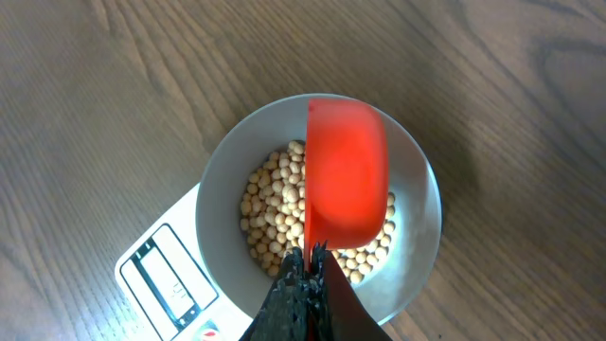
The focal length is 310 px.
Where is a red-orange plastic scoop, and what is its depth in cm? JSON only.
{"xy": [346, 146], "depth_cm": 10.8}
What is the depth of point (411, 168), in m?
0.156
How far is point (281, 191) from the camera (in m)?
0.184
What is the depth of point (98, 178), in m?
0.266
